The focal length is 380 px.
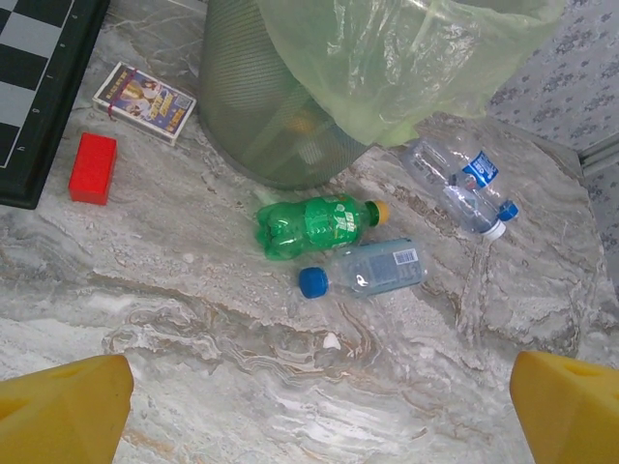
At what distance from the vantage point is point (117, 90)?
397 mm

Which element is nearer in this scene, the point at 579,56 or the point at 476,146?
the point at 476,146

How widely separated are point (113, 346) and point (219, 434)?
124 millimetres

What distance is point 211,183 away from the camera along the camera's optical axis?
426 millimetres

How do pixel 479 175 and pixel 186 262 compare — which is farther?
pixel 479 175

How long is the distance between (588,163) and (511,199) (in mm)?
345

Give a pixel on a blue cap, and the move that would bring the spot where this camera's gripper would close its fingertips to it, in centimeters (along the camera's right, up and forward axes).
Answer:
(313, 282), offset (-0.2, -1.7, 29.9)

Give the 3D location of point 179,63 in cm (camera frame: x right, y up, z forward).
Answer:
(-16.5, 20.7, 46.1)

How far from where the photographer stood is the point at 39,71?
13.60 inches

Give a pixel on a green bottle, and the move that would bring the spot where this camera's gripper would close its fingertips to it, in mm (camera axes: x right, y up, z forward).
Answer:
(314, 225), offset (-1, 42, 306)

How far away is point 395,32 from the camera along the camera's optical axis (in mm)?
202

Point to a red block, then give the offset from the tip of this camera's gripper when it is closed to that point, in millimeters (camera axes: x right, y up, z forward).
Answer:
(93, 168), offset (-205, 94, 255)

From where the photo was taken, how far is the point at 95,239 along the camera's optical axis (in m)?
0.357

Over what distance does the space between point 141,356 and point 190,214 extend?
14.8 centimetres

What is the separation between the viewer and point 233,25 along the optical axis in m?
0.299

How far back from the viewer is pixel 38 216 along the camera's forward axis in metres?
0.343

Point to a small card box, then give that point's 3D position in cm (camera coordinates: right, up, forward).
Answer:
(145,89), at (-18.4, 15.6, 41.1)

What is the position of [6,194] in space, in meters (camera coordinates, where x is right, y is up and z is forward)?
(-0.263, 0.032, 0.321)

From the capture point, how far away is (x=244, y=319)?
1.282 feet

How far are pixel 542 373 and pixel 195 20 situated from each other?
55.5 centimetres

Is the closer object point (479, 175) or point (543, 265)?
point (479, 175)
